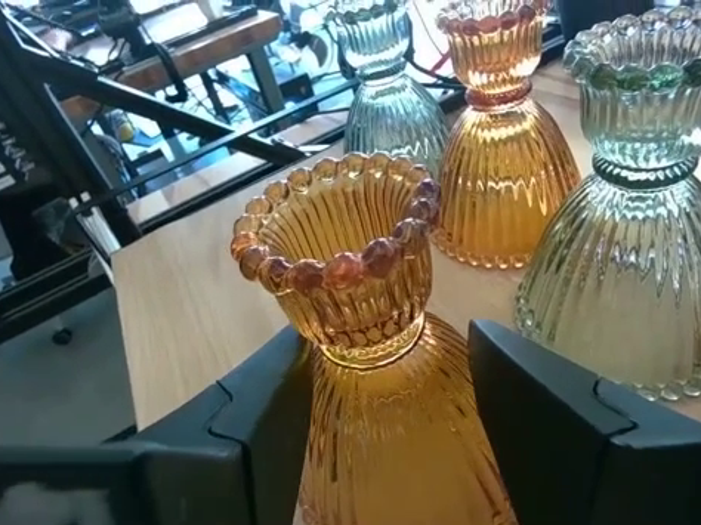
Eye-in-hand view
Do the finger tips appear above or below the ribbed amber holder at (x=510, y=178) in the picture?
The finger tips appear below the ribbed amber holder at (x=510, y=178) in the picture.
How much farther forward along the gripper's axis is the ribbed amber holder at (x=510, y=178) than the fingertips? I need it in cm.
8.9 centimetres forward.
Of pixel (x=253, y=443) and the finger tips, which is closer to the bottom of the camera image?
Pixel (x=253, y=443) is closer to the bottom edge than the finger tips.
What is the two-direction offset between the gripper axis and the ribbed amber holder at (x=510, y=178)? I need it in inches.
Go 1.9 inches to the right and 0.8 inches up.
